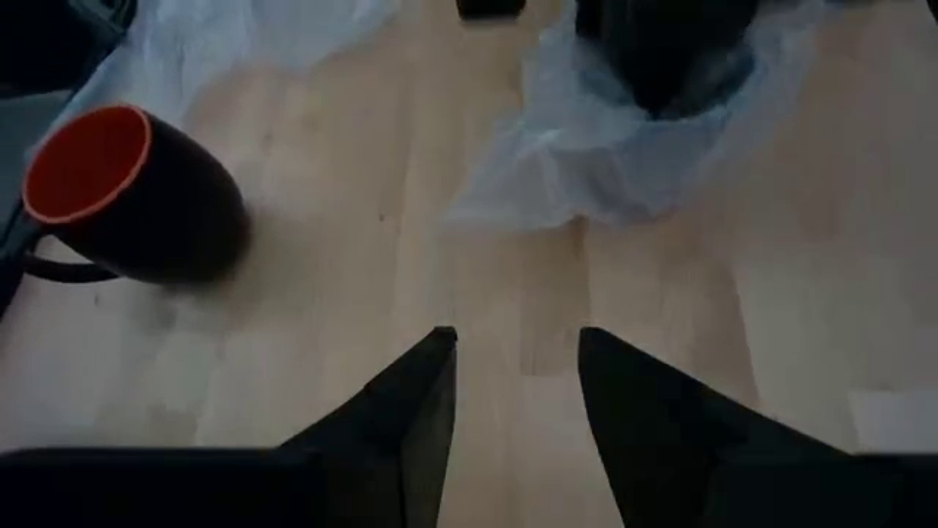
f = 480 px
(1) How far should you strafe to line up with the mug at column 125, row 191, in millimeters?
Solution: Left: 210mm
(2) From the hand camera, give the mug at column 125, row 191's vertical offset from the gripper centerline. (in millimeters)
Solution: Up: 5mm
